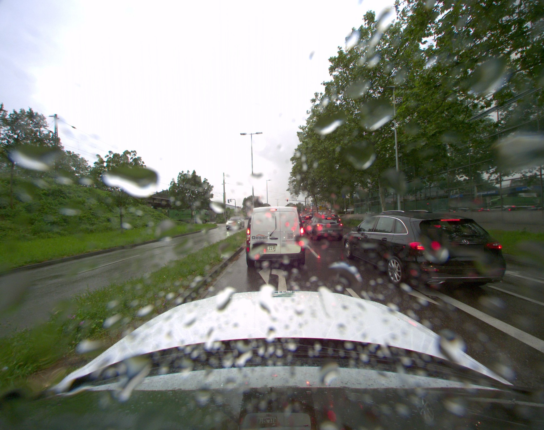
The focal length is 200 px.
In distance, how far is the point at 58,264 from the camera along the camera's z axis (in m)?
8.78

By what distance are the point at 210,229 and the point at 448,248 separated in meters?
28.1

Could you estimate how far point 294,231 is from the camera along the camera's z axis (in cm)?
575

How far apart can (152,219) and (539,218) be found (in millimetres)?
39787

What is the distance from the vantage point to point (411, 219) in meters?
4.12

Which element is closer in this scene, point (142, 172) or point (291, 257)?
point (291, 257)

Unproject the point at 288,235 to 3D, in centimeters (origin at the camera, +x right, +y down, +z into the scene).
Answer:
(36, 59, 572)

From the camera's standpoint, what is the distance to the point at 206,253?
7116mm

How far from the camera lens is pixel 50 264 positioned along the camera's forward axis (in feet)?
28.0

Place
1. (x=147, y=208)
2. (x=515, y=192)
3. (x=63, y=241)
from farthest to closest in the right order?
(x=147, y=208), (x=515, y=192), (x=63, y=241)

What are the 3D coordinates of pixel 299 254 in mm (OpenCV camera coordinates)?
(664, 1111, 5692)

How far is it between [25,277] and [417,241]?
43.1 ft

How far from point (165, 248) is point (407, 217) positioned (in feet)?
37.7

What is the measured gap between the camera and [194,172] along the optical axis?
105ft

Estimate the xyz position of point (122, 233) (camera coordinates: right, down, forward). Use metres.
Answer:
(-13.61, 1.74, 18.05)

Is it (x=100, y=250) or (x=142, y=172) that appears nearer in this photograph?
(x=100, y=250)

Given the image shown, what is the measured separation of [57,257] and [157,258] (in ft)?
16.2

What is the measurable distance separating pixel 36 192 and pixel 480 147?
3309 centimetres

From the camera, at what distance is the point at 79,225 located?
1836 cm

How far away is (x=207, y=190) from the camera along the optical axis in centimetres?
3256

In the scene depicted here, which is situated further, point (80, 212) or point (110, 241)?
point (80, 212)

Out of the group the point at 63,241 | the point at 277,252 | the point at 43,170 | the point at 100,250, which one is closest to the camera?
the point at 277,252

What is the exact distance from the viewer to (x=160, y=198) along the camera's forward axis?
47144mm
